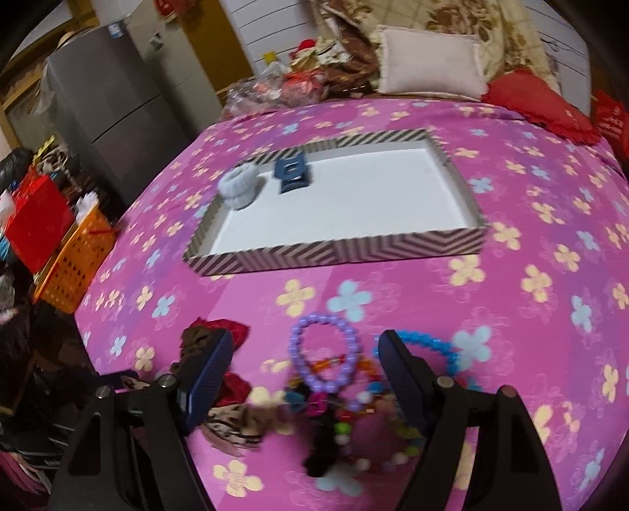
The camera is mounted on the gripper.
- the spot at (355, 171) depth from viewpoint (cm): 32.5
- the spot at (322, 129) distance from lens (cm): 47.6
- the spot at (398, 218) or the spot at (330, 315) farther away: spot at (398, 218)
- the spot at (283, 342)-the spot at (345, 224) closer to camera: spot at (283, 342)
